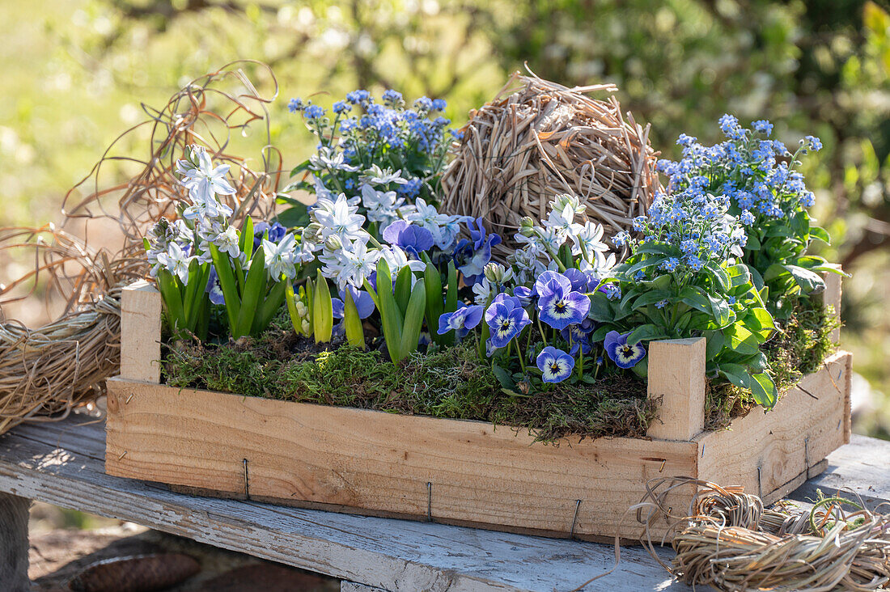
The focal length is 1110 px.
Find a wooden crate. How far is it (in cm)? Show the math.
Location: (457, 447)
Edge pixels: (110, 436), (837, 447)
Size in the image = sqrt((837 - 110)^2 + (447 - 436)^2) = 727 px
Real size: about 46.6 cm
Depth = focal length * real size / size in the image = 1110 * 46.6 / 727 = 71.1 cm
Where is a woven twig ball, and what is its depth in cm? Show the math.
Location: (550, 158)
Edge pixels: (451, 162), (657, 154)
Size in the image = sqrt((657 - 451)^2 + (162 - 154)^2) = 206 px
Real size: about 15.1 cm
Depth = focal length * real size / size in the image = 1110 * 15.1 / 206 = 81.4 cm
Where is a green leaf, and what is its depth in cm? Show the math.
Location: (389, 310)
Edge pixels: (381, 257), (396, 362)
Size in the image = sqrt((396 - 381)^2 + (362 - 257)^2) = 106 px
Real size: about 6.8 cm
Depth = focal length * real size / size in the image = 1110 * 6.8 / 106 = 71.2 cm
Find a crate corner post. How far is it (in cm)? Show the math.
Location: (141, 333)
Edge pixels: (141, 280), (141, 381)
Size in the image = 381 - 280 = 101 px
Real size: about 6.9 cm
Depth = focal length * real size / size in the image = 1110 * 6.9 / 101 = 75.8 cm
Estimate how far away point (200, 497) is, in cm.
75.0
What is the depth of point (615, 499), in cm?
67.2
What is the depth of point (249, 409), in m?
0.731
